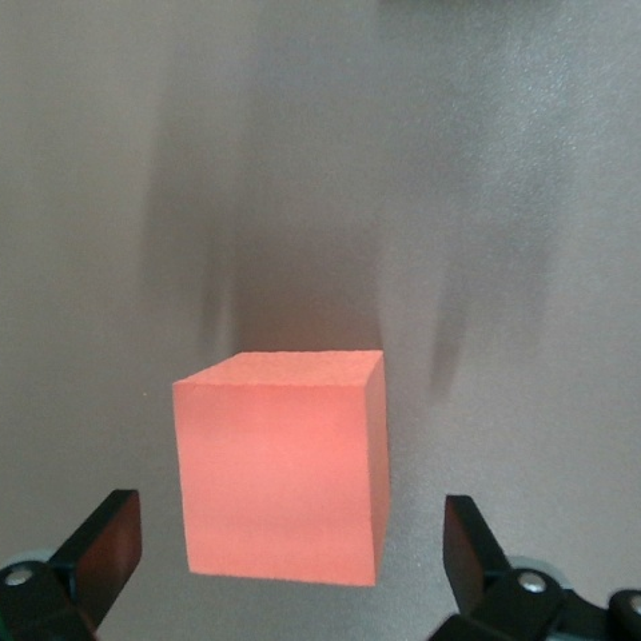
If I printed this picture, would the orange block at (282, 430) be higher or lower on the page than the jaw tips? higher
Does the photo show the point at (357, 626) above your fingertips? no
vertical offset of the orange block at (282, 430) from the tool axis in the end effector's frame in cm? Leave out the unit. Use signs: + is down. -3.3
